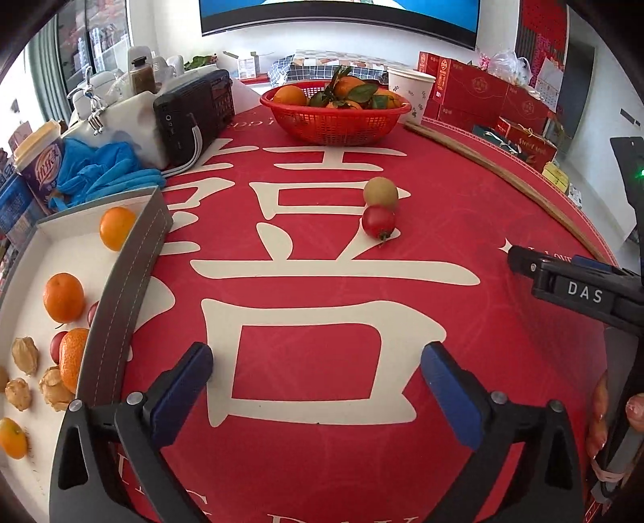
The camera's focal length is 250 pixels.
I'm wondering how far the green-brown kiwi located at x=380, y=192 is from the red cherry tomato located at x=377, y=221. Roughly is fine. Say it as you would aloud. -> One inch
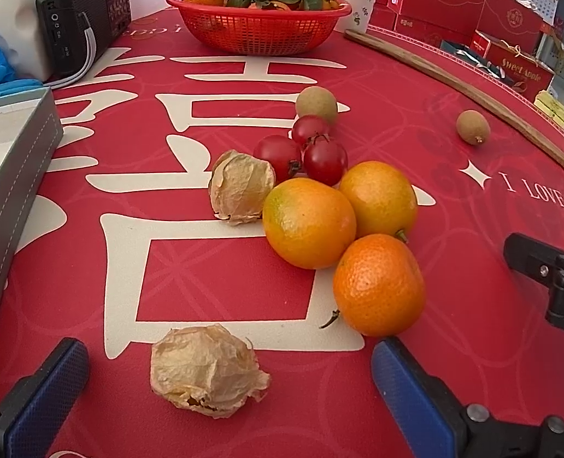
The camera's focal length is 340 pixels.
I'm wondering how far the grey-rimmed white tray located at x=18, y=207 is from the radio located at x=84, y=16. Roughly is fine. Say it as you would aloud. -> Seven inches
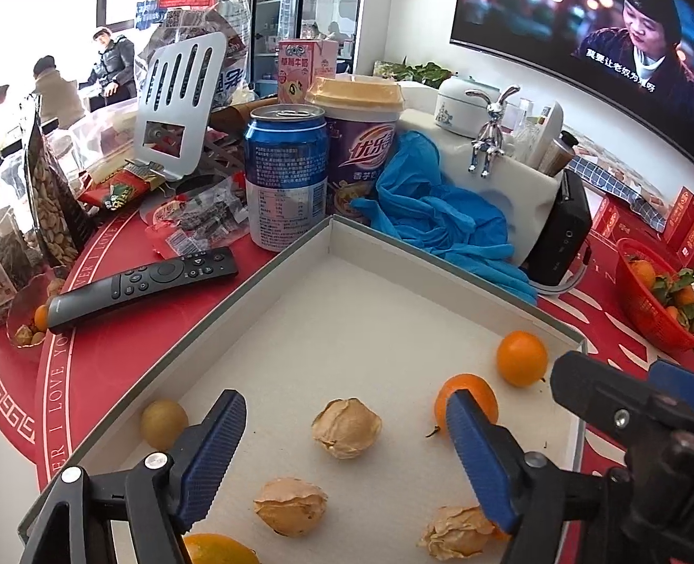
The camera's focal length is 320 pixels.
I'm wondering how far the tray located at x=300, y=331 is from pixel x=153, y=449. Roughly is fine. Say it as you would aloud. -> Four inches
